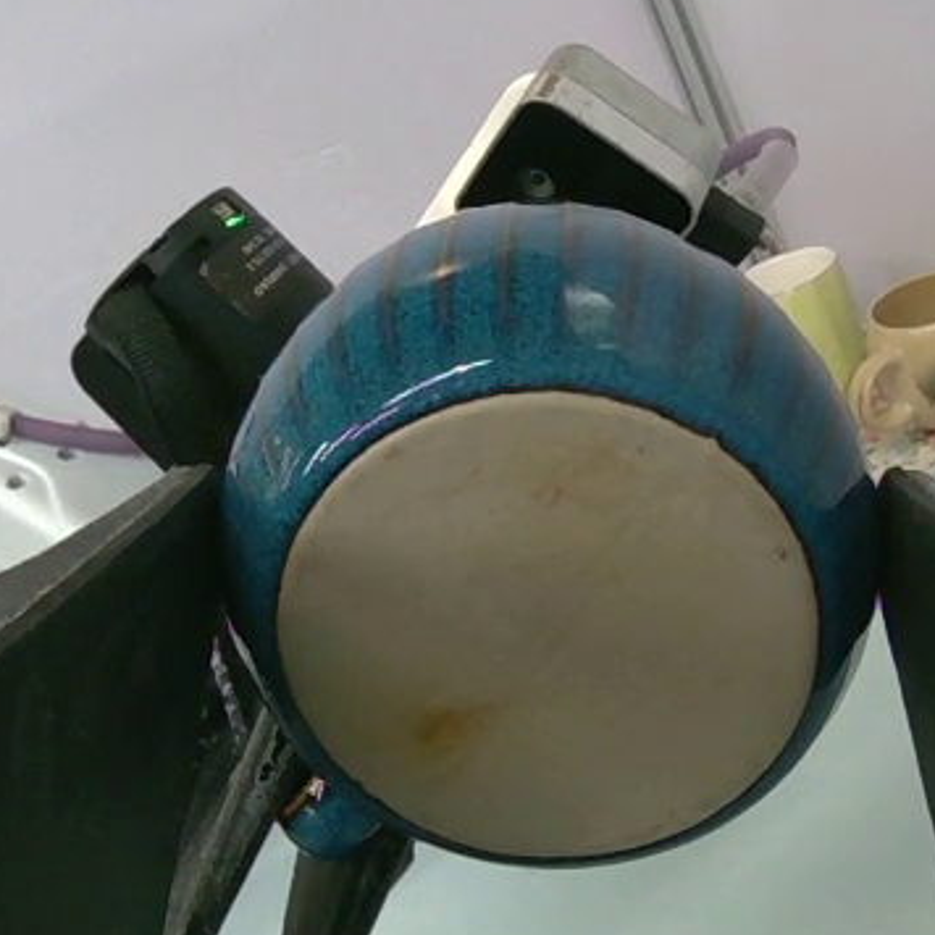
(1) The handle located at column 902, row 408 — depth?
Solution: about 76.1 centimeters
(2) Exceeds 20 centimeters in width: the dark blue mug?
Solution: no
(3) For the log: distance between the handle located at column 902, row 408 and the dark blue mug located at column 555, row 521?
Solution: about 68.6 centimeters
